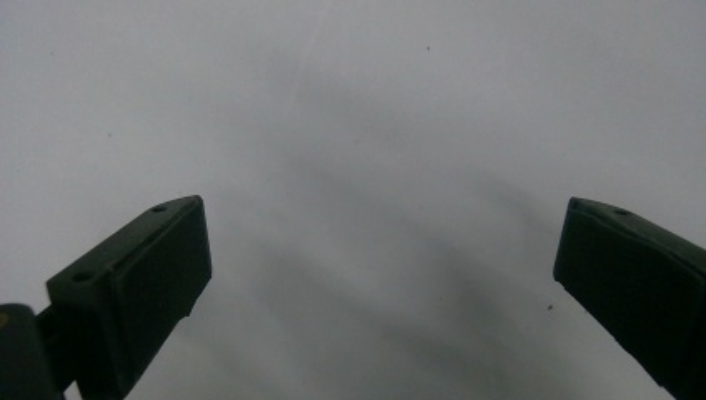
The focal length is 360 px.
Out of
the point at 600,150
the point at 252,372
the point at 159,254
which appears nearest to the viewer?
the point at 159,254

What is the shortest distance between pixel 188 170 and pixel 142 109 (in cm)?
3.0

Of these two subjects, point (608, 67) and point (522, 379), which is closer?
point (522, 379)

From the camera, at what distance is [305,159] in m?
0.13

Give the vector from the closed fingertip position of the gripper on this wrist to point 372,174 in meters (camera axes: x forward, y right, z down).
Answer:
(0.013, -0.002, -0.015)

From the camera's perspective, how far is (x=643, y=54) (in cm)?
14.3

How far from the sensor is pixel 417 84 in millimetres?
135

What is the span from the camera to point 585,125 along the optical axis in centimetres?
13.4

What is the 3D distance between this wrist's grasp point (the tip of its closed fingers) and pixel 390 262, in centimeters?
1.5

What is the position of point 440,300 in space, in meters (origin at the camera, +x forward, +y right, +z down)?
(0.115, 0.028, 0.032)

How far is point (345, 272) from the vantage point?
11.6 centimetres

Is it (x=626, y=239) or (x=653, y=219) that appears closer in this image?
(x=626, y=239)

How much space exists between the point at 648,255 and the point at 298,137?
10.1 cm

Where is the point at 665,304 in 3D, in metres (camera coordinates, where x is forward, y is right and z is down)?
(0.064, 0.056, 0.019)

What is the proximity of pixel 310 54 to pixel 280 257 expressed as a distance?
0.08 metres

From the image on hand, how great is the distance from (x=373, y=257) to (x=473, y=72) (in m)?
0.08

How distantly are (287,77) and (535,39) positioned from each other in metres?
0.10

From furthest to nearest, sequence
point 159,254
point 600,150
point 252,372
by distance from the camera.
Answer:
point 600,150 > point 252,372 > point 159,254

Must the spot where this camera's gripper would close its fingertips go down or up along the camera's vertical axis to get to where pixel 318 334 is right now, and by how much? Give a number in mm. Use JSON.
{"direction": "down", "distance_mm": 35}

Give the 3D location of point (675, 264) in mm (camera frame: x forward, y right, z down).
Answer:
(62, 56, 11)

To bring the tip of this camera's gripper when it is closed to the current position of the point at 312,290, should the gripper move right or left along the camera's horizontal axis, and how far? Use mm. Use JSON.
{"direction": "left", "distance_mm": 21}

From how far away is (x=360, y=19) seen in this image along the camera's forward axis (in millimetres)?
142

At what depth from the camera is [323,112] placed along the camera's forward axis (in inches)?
5.14

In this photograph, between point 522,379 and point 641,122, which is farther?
point 641,122

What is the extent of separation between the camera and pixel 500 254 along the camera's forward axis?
0.12 metres

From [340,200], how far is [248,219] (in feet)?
0.10

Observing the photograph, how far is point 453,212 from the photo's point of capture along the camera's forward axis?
0.403ft
